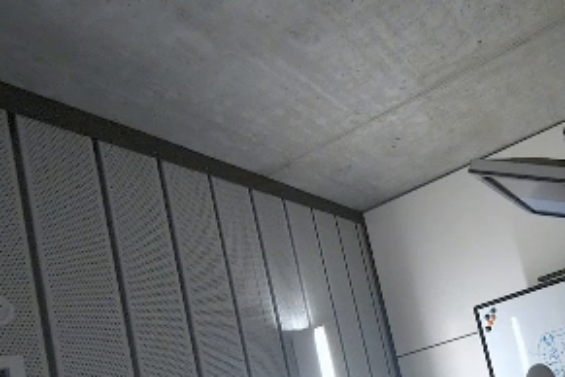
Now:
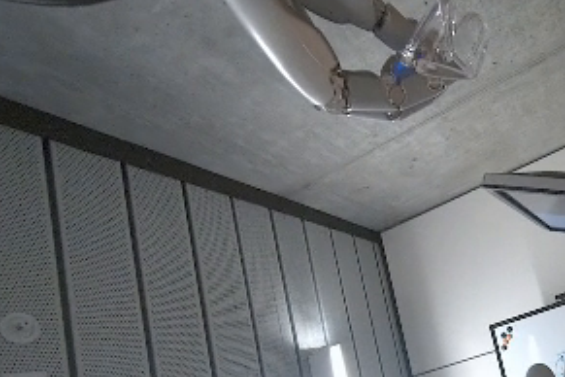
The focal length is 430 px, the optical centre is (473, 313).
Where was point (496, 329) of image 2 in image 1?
[480, 310]
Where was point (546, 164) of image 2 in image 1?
[531, 147]
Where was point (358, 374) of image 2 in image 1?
[342, 356]
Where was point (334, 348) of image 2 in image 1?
[318, 330]
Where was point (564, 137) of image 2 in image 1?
[548, 118]
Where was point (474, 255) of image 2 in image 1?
[458, 236]
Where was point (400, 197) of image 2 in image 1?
[383, 176]
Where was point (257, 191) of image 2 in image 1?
[236, 169]
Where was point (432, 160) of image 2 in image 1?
[415, 140]
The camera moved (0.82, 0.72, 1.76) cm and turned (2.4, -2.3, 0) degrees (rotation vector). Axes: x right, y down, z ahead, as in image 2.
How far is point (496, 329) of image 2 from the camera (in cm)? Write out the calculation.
Same point in image 1: (480, 310)
Lens distortion: small
Without the rotation = (480, 310) rotated by (-2.4, 2.3, 0) degrees = (497, 328)
Shift in x = 497 - 496 = 1 px, too small to triangulate
Depth ≈ 224.0 cm
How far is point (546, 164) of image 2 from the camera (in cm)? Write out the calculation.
Same point in image 1: (531, 147)
Lens distortion: small, but non-square pixels can throw off triangulation
Depth ≈ 244.8 cm
